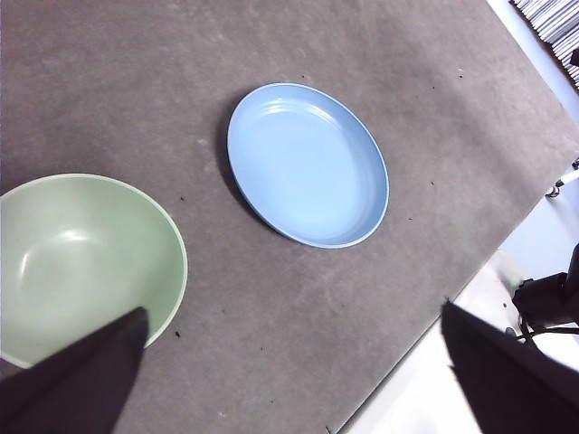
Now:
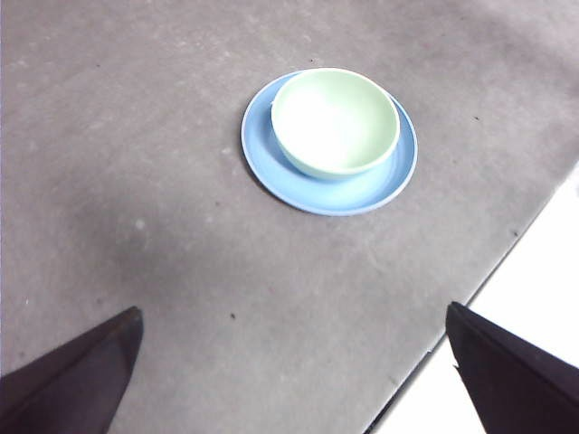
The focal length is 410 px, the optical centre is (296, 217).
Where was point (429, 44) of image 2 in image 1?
[405, 101]
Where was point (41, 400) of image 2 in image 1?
on the gripper
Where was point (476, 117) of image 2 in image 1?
[432, 182]
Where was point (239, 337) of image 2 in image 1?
[181, 360]
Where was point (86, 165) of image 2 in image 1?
[27, 106]
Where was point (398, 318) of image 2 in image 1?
[343, 364]
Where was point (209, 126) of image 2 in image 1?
[187, 108]
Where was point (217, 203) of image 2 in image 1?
[182, 199]
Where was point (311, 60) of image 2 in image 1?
[303, 76]
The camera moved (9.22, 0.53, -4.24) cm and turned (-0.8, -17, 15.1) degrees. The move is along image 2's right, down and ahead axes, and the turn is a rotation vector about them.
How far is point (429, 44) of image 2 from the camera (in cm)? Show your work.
Match in image 1: (405, 101)
Lens distortion: small
With the camera's turn undone = (405, 101) rotated by (0.8, 17, -15.1) degrees = (508, 35)
Parallax in x = 508 - 429 = 79 px
Pixels from centre = 508 - 296 = 212 px
Depth = (focal length * move right - pixels from centre * move ahead) / parallax = (410 * 9.22 - 212 * (-4.24)) / 79 = (3780.2 - (-898.88)) / 79 = 4679.08 / 79 = 59.2 cm
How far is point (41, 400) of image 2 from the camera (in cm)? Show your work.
Match in image 1: it moves with the camera, so can't triangulate
Estimated depth: about 8.1 cm
